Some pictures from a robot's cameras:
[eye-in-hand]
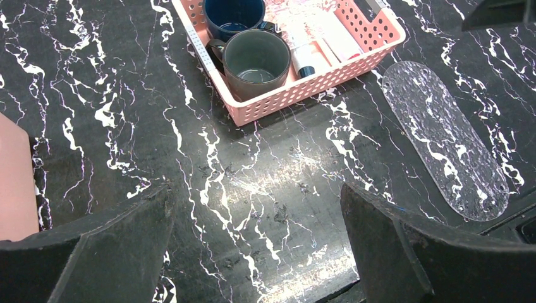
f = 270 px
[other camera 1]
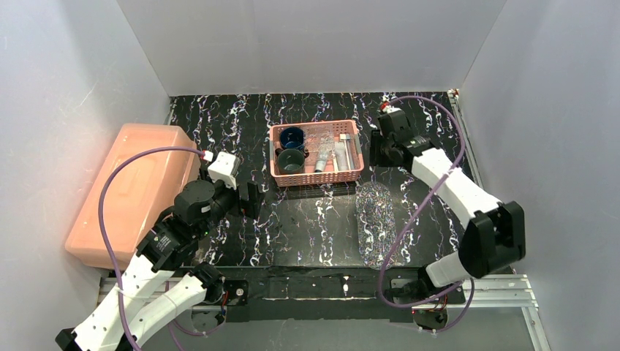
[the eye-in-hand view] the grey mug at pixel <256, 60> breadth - 94 mm
